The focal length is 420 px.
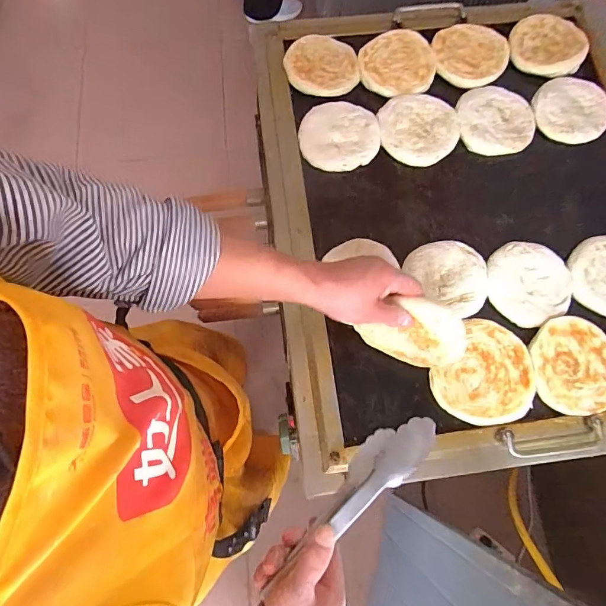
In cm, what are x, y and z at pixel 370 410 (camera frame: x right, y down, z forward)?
(9.2, 14.7, 57.1)

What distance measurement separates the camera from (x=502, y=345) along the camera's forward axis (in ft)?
1.864

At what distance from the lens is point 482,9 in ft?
2.402

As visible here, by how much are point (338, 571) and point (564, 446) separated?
0.350m

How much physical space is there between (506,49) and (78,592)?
2.900ft

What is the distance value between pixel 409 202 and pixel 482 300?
0.185 metres

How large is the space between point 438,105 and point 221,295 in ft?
1.663

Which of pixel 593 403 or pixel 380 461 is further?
pixel 593 403

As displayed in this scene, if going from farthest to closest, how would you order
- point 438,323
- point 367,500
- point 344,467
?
point 344,467 > point 438,323 > point 367,500

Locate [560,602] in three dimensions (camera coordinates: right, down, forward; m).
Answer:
(0.291, 0.338, 0.472)

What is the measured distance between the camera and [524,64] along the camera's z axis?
70.4 centimetres

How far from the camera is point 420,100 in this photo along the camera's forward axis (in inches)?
26.93

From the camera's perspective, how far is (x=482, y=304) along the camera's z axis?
596 millimetres

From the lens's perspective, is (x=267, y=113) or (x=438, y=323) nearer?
(x=438, y=323)

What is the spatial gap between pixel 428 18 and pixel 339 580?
0.855 meters

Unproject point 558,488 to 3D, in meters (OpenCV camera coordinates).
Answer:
(0.641, 0.465, 1.049)

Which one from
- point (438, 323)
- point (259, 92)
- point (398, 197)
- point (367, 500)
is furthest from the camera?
point (259, 92)

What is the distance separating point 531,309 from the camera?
58.7 cm

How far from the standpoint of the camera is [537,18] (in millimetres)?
723

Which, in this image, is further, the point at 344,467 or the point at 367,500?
the point at 344,467

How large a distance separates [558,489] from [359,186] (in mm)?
935

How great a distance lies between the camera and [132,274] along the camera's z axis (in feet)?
1.217

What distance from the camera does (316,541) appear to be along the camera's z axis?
0.372 m
